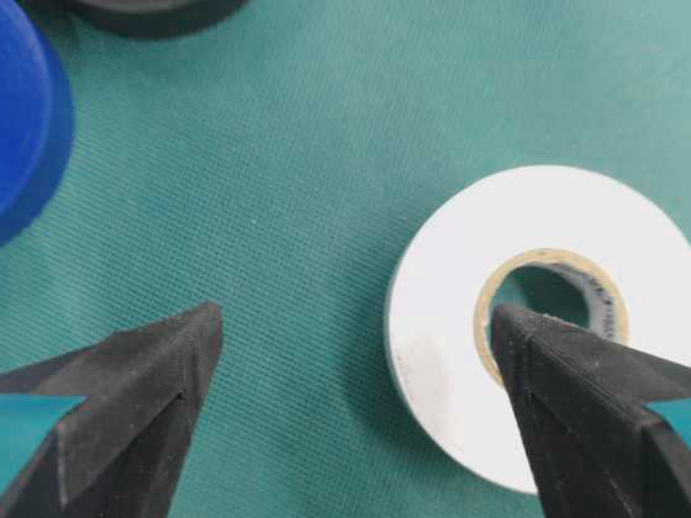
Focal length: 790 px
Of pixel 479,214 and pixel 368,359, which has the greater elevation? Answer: pixel 479,214
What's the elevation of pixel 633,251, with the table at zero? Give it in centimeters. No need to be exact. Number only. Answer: 4
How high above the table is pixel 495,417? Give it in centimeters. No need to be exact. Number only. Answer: 3
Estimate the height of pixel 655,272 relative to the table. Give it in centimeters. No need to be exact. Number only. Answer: 4
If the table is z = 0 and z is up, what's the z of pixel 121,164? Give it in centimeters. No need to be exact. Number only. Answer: 0
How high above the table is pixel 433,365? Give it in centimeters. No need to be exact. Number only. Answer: 3
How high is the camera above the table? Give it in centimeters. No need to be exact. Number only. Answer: 20
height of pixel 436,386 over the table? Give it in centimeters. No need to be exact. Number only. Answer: 3
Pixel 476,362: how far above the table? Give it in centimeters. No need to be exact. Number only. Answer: 3
